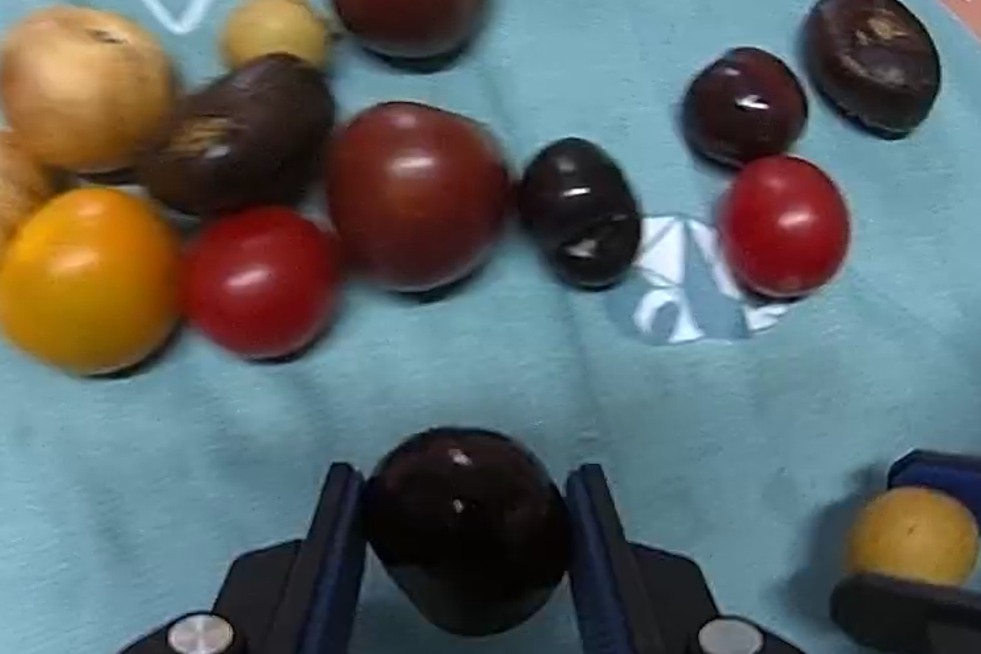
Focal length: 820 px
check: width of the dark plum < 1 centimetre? No.
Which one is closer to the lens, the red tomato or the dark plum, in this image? dark plum
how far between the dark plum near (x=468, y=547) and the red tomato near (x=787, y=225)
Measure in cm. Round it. 10
